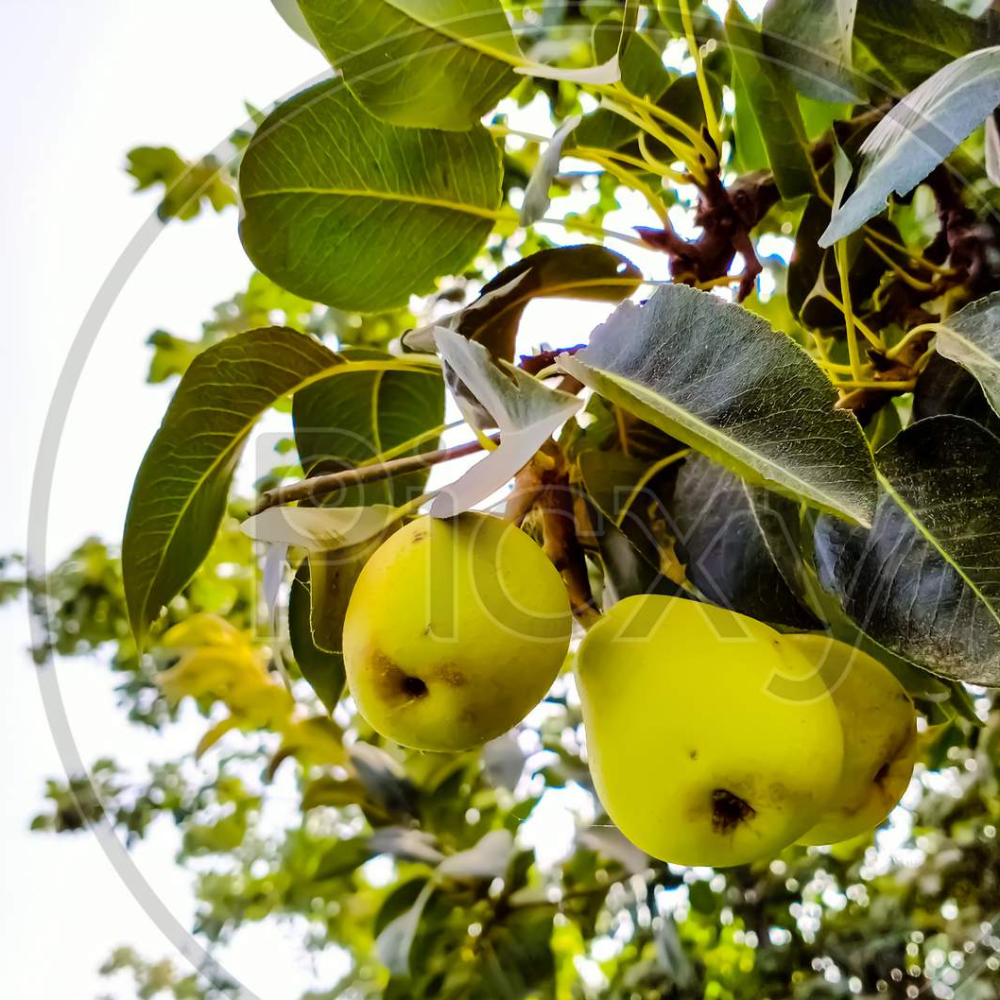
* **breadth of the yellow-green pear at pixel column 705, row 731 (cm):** 6
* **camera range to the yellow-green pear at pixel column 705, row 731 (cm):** 34
